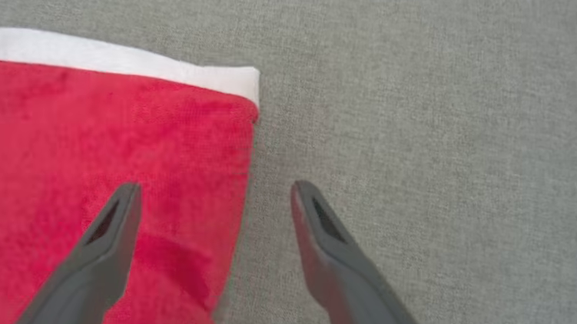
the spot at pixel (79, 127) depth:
5.3 in.
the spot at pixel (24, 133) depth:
5.2 in.
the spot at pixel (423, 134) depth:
7.1 in.
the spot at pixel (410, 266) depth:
6.5 in.
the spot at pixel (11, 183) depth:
5.3 in.
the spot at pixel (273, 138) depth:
6.9 in.
